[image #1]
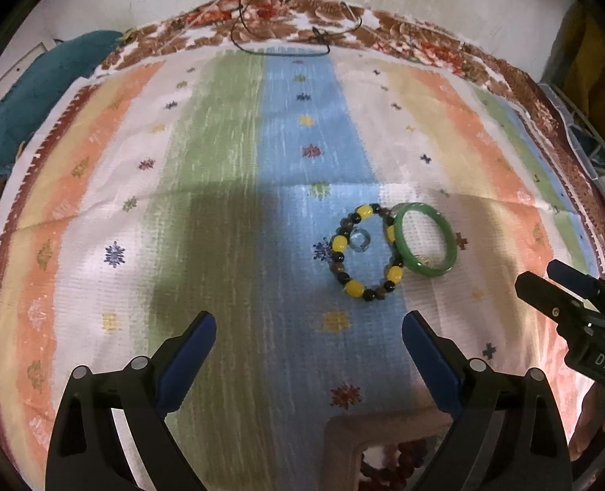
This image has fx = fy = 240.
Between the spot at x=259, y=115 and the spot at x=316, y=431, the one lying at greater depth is the spot at x=259, y=115.
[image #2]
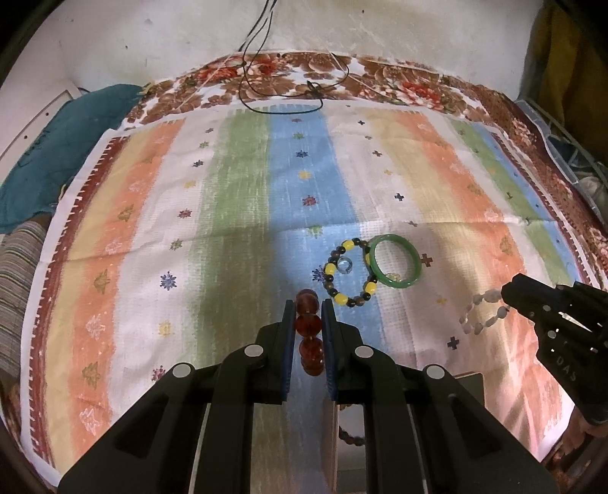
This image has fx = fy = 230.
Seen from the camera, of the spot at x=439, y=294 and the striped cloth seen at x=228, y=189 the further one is the striped cloth seen at x=228, y=189.
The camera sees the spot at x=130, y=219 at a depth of thirty centimetres.
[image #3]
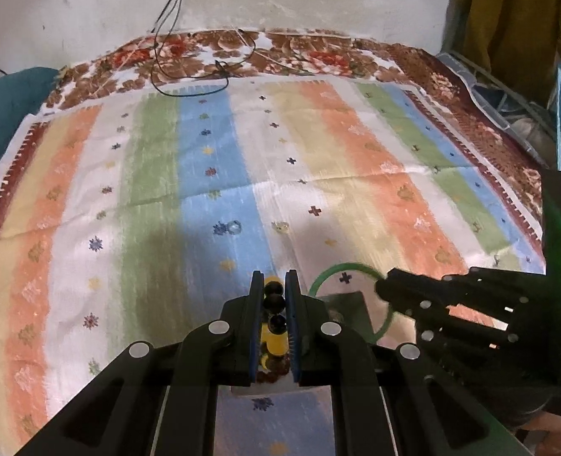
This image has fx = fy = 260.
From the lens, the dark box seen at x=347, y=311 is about twenty-five centimetres away.
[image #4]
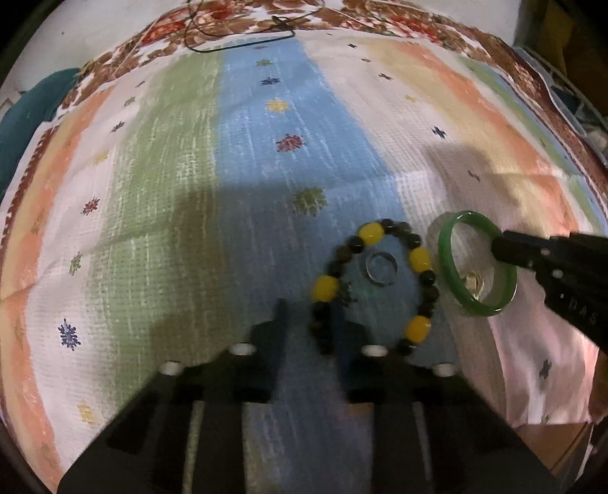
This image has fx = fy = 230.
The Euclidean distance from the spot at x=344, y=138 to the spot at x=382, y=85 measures thirteen centimetres.
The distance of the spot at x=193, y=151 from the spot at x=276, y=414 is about nineteen centimetres.
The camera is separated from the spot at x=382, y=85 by twenty-one centimetres.
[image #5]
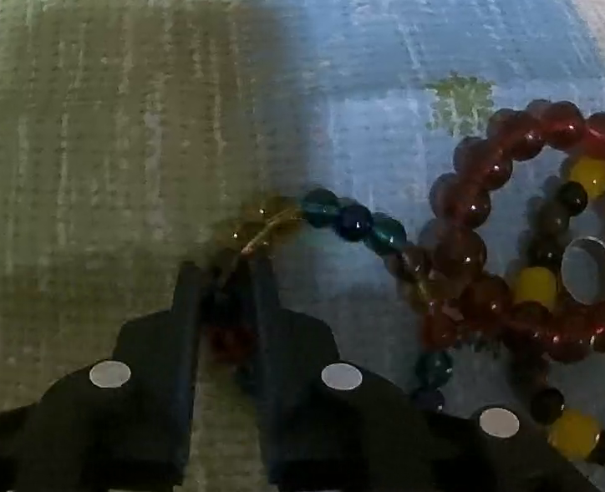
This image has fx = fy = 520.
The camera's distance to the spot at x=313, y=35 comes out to fourteen centimetres.
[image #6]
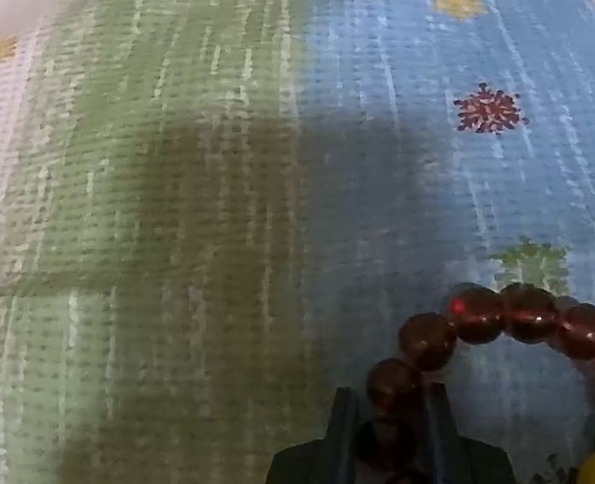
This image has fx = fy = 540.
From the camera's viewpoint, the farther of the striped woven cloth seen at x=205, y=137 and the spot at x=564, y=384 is the striped woven cloth seen at x=205, y=137.
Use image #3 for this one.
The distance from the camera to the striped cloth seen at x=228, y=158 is forty-four centimetres.
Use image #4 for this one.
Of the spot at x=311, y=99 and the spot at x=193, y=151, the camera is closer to the spot at x=193, y=151.
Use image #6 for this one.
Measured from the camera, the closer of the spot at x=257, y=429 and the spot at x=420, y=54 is the spot at x=257, y=429.
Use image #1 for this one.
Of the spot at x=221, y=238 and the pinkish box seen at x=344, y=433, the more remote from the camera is the spot at x=221, y=238.
